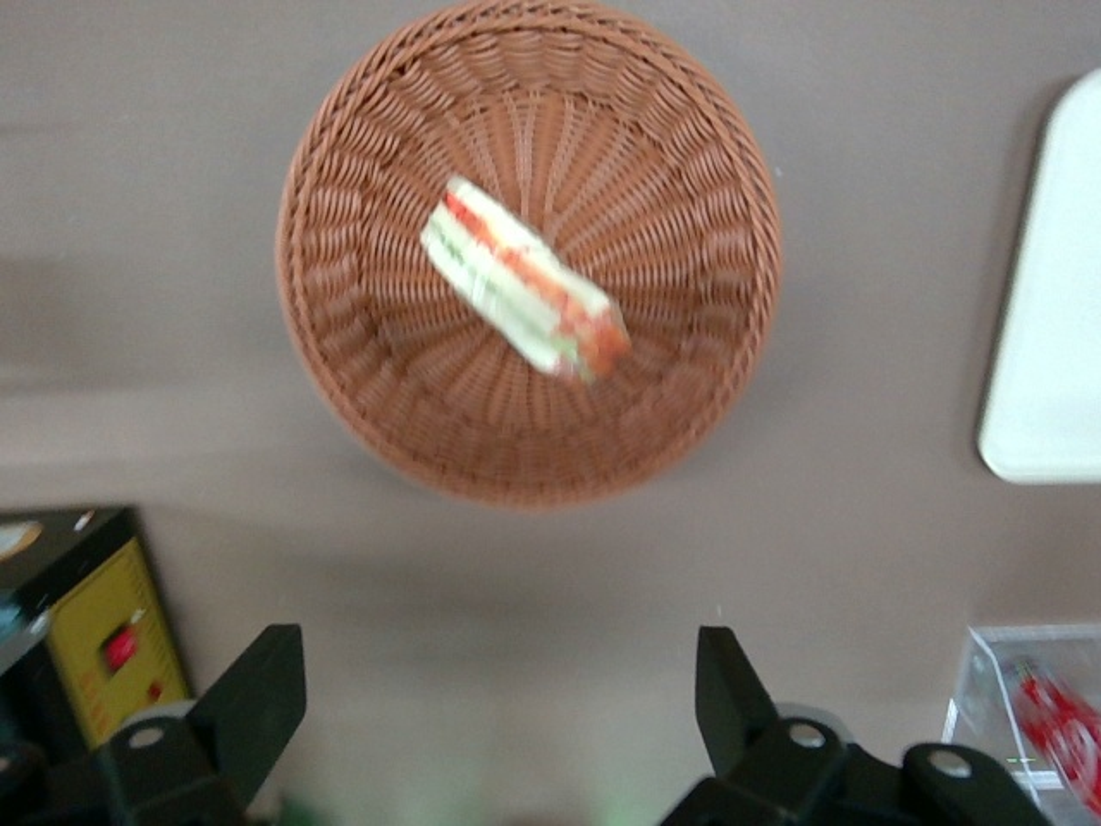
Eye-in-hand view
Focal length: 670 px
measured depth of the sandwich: 0.342 m.
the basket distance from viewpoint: 0.425 m.
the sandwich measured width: 0.051 m.
